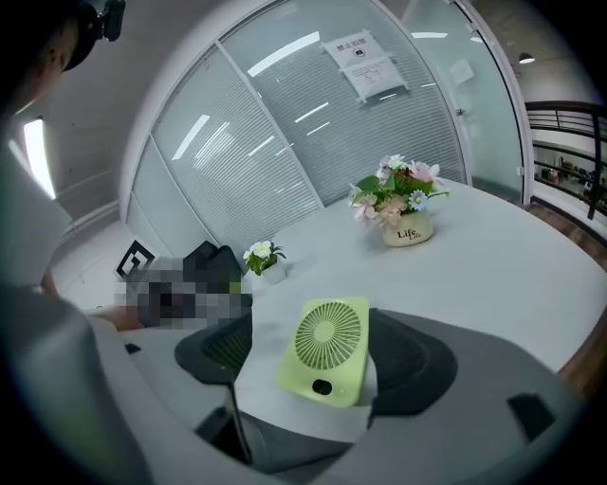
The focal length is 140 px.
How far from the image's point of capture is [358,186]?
29.0cm

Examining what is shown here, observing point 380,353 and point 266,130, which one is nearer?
point 380,353

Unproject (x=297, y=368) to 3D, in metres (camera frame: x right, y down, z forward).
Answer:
(-0.014, 0.186, 0.166)

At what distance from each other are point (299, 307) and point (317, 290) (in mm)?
60

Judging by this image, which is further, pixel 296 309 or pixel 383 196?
pixel 296 309

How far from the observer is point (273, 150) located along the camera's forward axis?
82.3 centimetres

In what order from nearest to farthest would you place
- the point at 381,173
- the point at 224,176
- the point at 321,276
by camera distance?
the point at 381,173 < the point at 321,276 < the point at 224,176

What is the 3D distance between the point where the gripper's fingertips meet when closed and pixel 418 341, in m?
0.084

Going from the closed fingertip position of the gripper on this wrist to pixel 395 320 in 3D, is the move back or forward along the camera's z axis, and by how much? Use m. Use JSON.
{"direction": "back", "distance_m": 0.046}

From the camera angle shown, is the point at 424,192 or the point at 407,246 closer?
the point at 424,192

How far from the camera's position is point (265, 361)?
0.230m

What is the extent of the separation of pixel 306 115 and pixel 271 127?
231 millimetres

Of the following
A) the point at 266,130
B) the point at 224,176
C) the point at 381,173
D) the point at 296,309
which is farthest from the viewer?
the point at 224,176

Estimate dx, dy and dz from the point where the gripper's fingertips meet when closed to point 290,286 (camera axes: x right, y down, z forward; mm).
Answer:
(-41, 84, 304)

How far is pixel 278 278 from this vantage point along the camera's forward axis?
18.08 inches

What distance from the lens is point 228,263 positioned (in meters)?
1.108

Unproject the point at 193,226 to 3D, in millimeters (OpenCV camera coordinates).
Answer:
(-1177, -143, 1263)

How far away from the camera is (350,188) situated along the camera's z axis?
2.877 ft

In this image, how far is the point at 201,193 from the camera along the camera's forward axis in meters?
1.066

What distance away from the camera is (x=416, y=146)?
0.659 meters

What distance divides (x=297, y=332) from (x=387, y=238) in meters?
0.281

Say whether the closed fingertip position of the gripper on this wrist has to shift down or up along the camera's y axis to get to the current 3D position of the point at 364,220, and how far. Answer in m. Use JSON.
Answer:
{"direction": "up", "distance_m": 0.097}

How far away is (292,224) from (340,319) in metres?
0.892

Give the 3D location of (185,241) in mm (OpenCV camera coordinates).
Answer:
(-1437, 6, 1397)

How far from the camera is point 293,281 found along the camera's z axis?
42.5cm

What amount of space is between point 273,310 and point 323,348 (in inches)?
8.52

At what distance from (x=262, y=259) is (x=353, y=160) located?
0.787 meters
